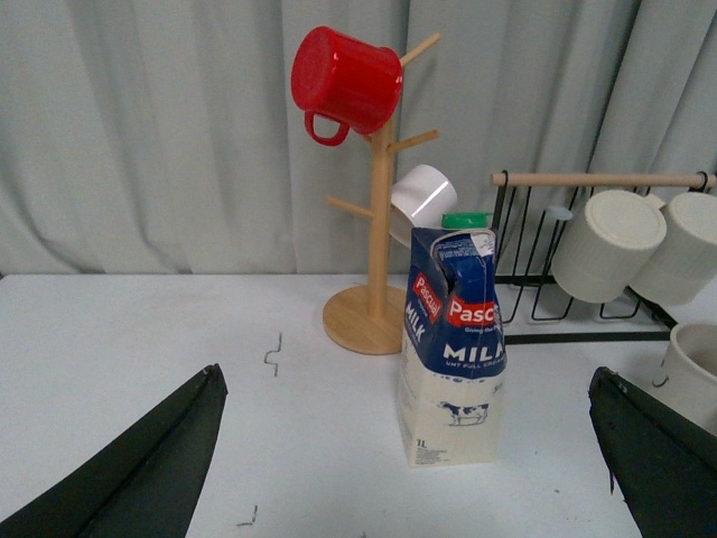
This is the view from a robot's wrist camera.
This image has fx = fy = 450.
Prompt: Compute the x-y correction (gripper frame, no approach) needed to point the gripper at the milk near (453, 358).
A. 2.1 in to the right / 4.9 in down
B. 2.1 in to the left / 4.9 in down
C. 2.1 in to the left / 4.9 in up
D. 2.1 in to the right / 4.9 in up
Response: A

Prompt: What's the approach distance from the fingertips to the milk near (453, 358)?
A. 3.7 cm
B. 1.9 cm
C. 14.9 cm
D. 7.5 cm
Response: C

